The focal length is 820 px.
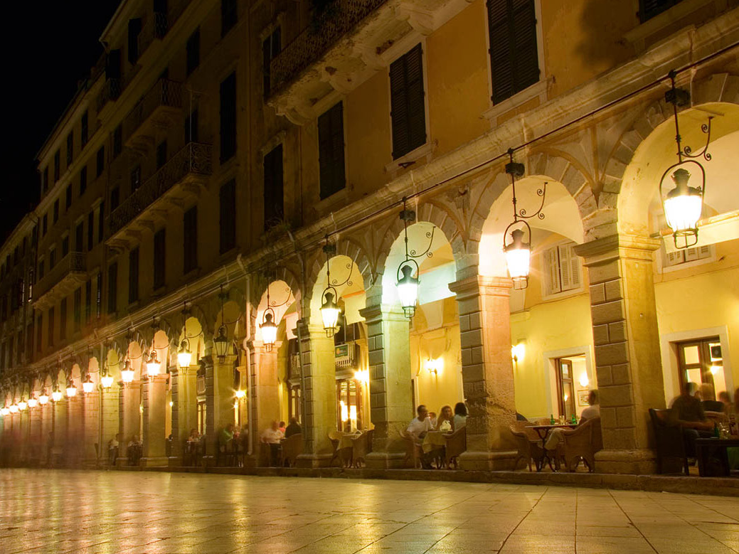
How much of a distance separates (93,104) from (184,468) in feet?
64.9

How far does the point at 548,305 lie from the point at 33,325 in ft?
111

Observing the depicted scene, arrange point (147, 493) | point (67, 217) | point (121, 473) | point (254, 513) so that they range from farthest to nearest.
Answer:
point (67, 217), point (121, 473), point (147, 493), point (254, 513)

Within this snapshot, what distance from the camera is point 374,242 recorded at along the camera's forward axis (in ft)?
51.5

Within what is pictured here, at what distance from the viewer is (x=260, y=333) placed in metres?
19.7

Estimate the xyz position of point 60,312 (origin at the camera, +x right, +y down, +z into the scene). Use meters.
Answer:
(-14.67, 1.69, 38.50)

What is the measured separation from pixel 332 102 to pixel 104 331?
16.8 m

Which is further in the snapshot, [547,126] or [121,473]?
[121,473]

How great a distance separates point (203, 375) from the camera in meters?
28.9

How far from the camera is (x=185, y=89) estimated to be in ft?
81.4

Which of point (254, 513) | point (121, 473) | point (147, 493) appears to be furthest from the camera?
point (121, 473)

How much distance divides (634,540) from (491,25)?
370 inches

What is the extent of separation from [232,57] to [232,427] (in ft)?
32.7

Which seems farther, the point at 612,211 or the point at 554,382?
the point at 554,382

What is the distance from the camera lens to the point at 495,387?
12732 millimetres

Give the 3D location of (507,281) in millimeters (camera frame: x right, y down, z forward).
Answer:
(2198, 69, 13134)

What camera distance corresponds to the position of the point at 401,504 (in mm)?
9121

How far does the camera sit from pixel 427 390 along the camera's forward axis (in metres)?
21.3

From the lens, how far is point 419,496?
1027 cm

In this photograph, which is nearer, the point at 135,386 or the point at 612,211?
the point at 612,211

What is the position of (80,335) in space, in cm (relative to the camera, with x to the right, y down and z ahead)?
(-1206, 243, 3376)

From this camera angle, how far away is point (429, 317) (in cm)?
2102

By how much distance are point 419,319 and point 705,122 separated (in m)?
11.8
